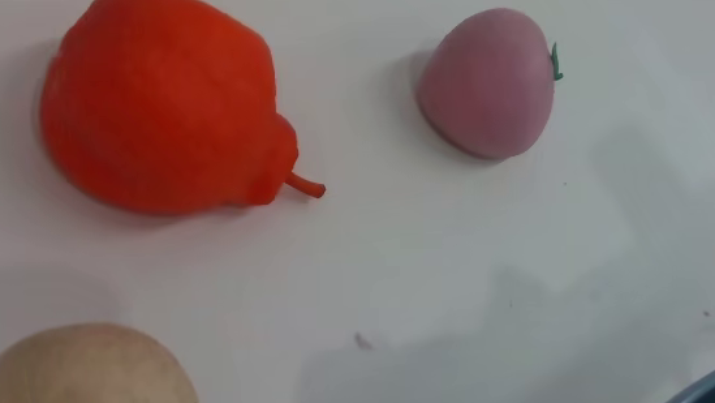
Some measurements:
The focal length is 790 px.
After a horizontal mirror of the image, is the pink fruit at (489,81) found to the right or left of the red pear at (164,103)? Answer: left
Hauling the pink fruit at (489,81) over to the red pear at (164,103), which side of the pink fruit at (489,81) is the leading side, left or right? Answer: left
